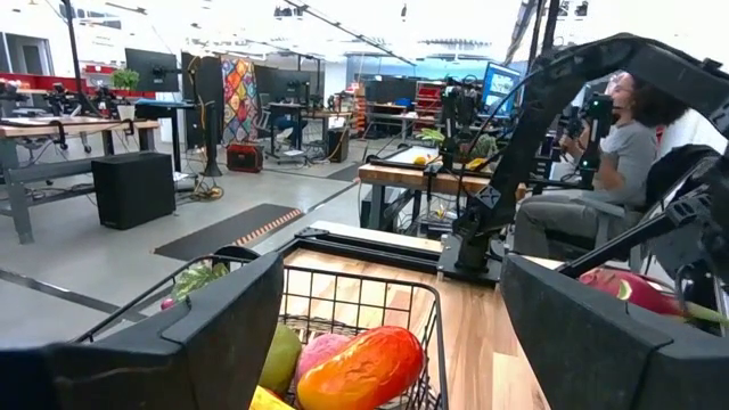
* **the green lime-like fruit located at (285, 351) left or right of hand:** left
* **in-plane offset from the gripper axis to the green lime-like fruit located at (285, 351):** 9.2 cm to the left, 20.4 cm down
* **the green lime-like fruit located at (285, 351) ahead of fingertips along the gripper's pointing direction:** 19.9 cm
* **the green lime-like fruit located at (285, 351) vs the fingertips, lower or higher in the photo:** lower
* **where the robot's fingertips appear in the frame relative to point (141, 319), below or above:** above
